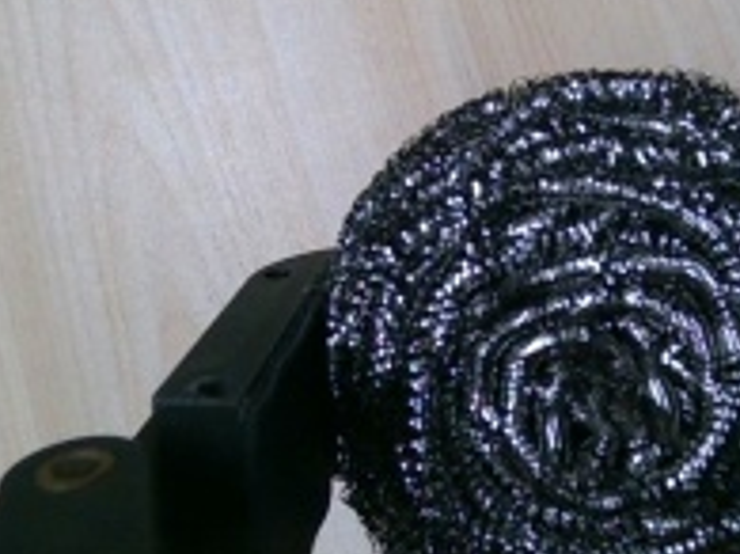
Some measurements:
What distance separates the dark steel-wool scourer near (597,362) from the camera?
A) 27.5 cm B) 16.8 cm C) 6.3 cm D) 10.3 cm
C) 6.3 cm
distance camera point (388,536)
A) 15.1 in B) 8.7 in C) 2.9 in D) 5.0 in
C) 2.9 in
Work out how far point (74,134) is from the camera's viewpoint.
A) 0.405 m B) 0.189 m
B) 0.189 m
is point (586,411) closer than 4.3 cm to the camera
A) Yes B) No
B) No
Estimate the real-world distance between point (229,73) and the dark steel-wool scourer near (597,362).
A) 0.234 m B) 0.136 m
B) 0.136 m
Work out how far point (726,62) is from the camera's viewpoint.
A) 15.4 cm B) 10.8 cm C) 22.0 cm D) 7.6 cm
A) 15.4 cm
